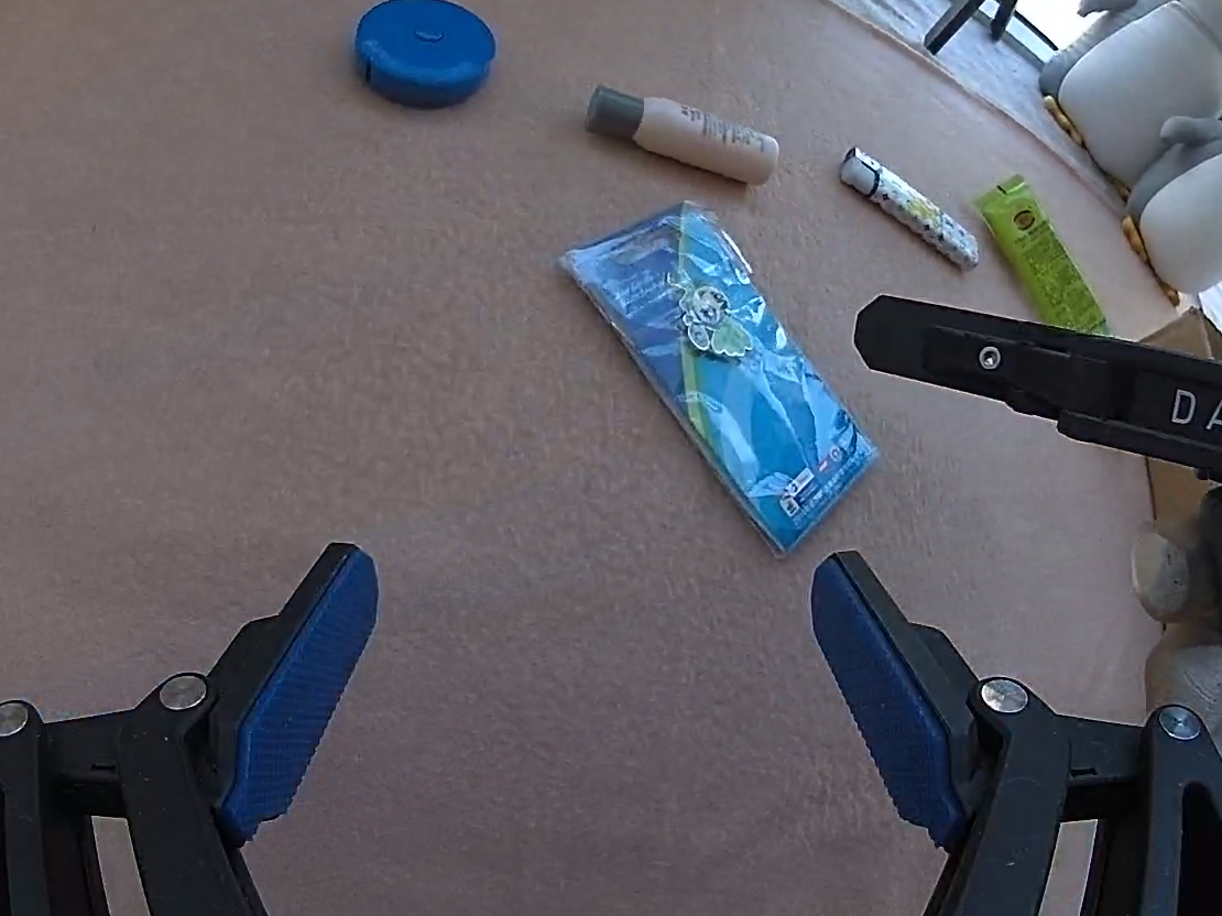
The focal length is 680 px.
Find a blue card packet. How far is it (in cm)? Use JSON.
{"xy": [674, 285], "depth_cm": 20.8}
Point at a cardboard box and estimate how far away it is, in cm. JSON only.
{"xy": [1169, 503], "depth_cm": 28.7}
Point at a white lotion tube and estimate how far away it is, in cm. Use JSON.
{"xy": [674, 131], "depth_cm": 22.9}
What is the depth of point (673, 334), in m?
0.20
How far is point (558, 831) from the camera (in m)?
0.14
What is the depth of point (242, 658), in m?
0.08
